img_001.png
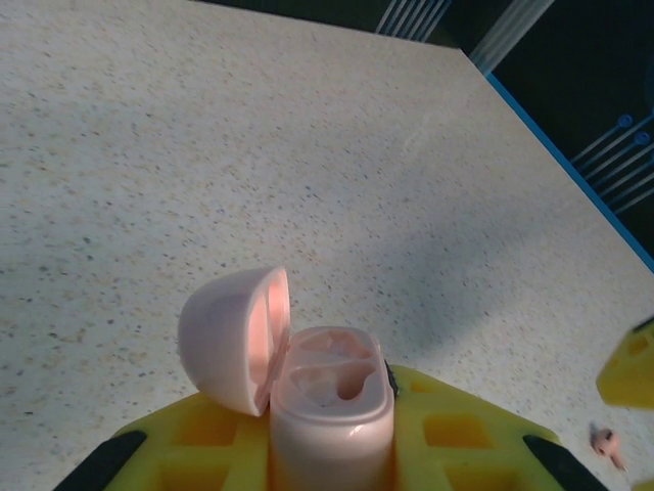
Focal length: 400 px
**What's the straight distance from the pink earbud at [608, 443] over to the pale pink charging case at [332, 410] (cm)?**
About 37.5 centimeters.

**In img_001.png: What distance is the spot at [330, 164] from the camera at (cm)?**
Approximately 36.9 centimeters.

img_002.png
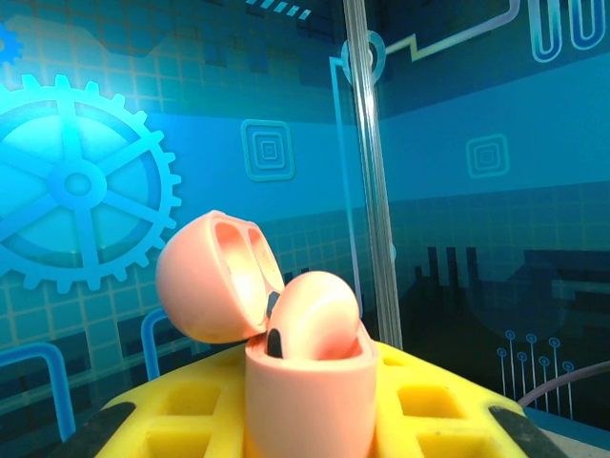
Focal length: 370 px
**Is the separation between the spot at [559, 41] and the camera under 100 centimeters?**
Yes.

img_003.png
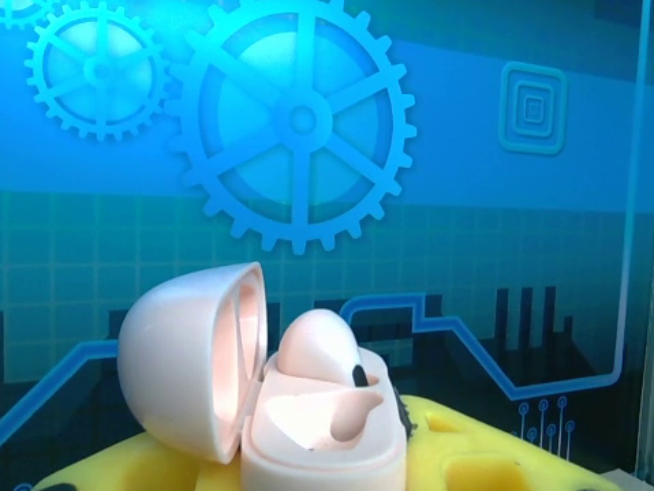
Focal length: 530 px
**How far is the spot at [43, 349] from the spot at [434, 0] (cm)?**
Straight line: 57.1 centimeters.

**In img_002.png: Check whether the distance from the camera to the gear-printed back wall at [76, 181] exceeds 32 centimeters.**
Yes.

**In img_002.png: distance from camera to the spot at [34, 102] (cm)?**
47.2 centimeters from the camera.

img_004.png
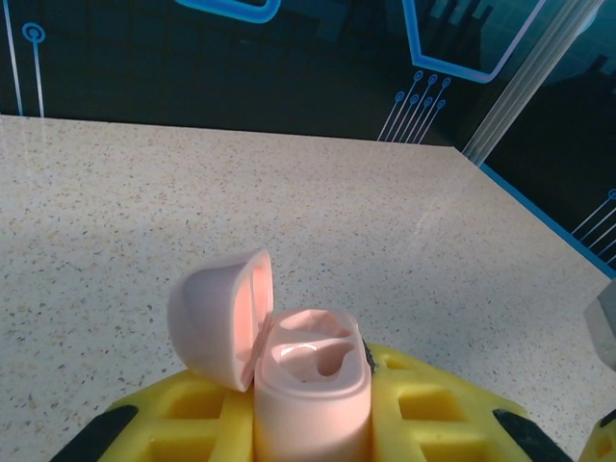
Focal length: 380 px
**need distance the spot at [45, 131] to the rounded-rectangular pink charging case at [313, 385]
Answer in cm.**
Roughly 44.5 centimeters in a straight line.

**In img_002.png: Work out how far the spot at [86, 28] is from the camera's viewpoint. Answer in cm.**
Approximately 51.4 centimeters.

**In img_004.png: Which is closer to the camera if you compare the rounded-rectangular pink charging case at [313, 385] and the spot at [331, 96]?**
The nearer one is the rounded-rectangular pink charging case at [313, 385].

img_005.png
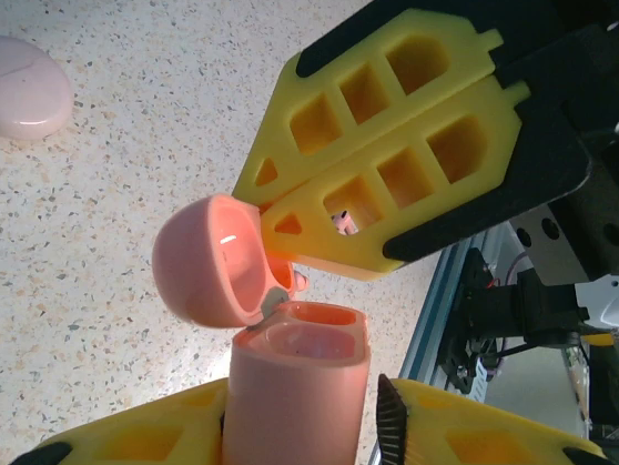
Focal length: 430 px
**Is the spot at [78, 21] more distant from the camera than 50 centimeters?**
No.

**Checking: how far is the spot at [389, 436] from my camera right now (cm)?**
Around 7.6 centimeters.

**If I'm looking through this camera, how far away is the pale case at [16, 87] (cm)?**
The pale case at [16, 87] sits about 20.4 centimeters away.

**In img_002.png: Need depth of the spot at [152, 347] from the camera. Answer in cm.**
55.7 centimeters, roughly.

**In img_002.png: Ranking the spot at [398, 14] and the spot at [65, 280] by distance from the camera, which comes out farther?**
The spot at [398, 14], it's more distant.

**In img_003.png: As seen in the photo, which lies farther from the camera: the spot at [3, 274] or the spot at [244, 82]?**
The spot at [244, 82], by depth.

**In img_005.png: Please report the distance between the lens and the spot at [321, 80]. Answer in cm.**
About 9.0 centimeters from the camera.

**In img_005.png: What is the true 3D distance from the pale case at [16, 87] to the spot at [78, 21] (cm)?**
Roughly 7.4 centimeters.

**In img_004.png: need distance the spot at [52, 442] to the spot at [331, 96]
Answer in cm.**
Estimated: 51.4 centimeters.

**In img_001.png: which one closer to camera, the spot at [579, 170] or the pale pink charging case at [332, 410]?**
Going with the pale pink charging case at [332, 410].

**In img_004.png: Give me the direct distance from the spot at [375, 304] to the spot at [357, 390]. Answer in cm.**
Roughly 31.5 centimeters.

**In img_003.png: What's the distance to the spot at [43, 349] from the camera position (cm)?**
The camera is 48.5 centimeters from the spot at [43, 349].

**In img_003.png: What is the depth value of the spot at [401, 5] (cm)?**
Somewhere near 61.2 centimeters.

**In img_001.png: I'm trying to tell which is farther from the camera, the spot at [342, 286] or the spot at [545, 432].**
That's the spot at [342, 286].

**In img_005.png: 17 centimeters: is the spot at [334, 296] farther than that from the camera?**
Yes.

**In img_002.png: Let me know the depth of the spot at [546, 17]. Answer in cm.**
59.9 centimeters from the camera.

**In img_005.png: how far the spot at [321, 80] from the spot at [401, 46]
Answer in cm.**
Estimated: 1.7 centimeters.

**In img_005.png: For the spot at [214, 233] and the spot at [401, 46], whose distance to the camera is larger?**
the spot at [401, 46]

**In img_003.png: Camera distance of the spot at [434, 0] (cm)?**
The depth is 63.0 centimeters.

